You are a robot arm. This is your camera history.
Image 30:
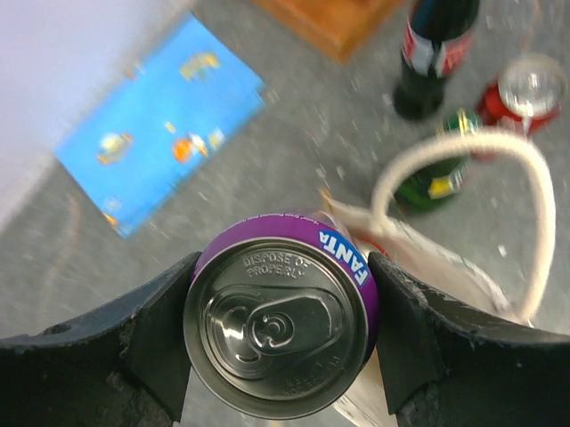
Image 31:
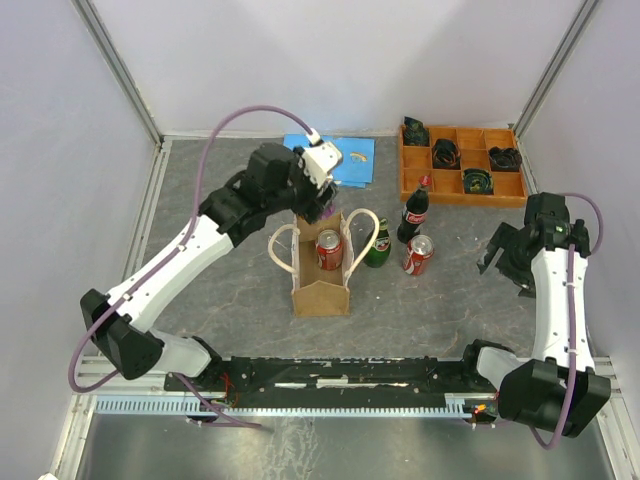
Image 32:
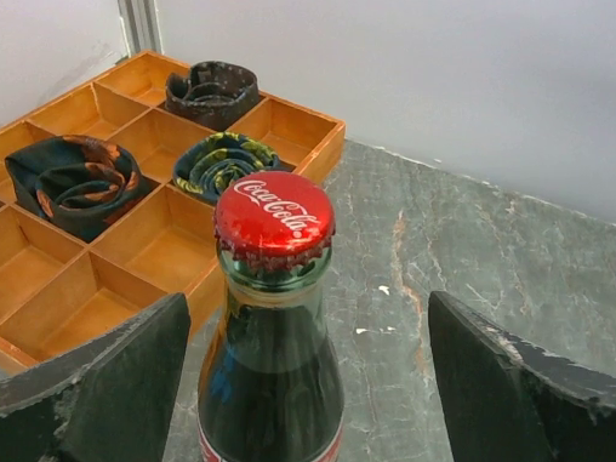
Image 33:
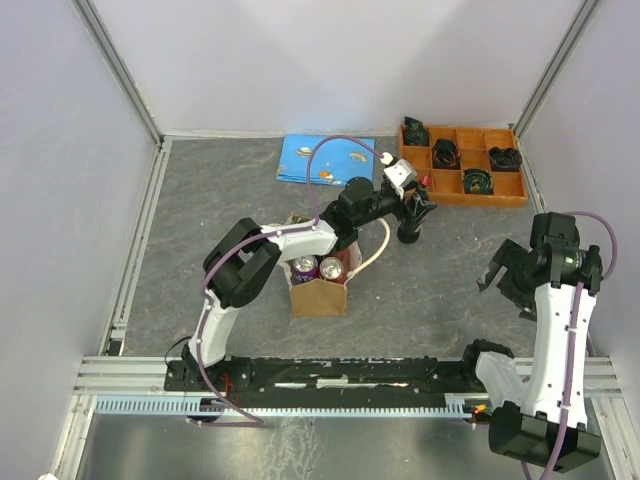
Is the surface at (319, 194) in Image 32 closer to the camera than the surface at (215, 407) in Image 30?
yes
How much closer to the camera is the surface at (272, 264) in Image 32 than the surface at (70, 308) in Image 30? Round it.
37 cm
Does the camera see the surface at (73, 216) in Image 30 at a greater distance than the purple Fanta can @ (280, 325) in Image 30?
yes
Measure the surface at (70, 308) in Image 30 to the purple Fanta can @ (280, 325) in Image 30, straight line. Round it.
roughly 48 cm
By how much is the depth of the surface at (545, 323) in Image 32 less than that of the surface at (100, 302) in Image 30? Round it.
8 cm
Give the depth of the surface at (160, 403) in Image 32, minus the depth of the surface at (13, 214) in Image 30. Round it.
-40 cm
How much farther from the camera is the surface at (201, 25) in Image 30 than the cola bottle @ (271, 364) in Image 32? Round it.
37 cm
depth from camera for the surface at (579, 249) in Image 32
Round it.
roughly 45 cm
